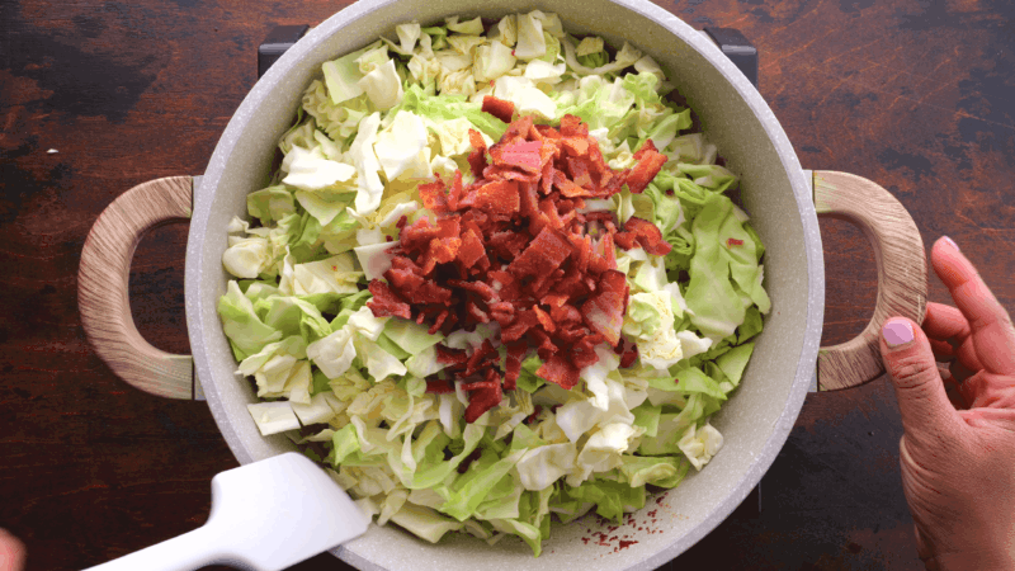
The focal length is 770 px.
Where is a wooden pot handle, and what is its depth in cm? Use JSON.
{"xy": [116, 278], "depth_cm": 35.5}
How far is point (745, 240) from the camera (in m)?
0.384
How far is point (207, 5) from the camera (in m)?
0.474
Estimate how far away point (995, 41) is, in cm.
48.7
